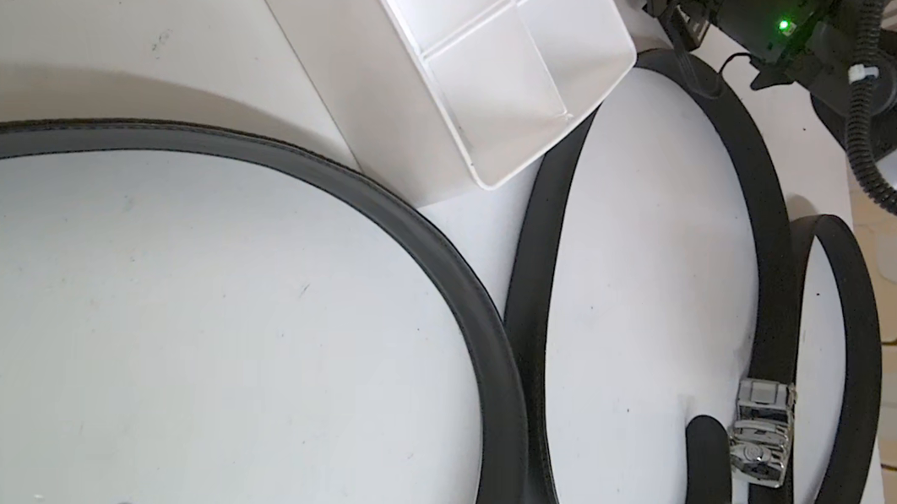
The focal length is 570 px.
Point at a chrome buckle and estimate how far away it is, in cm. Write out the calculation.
Location: (762, 431)
Edge pixels: (757, 484), (765, 380)
Size in the image = √((765 − 757)² + (484 − 380)²) = 104 px
Real size ≈ 8.0 cm
Depth = focal length × real size / size in the image = 570 × 8.0 / 104 = 43.8 cm
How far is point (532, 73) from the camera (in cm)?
29.6
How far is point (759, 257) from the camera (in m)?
0.541
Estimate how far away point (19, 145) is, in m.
0.200
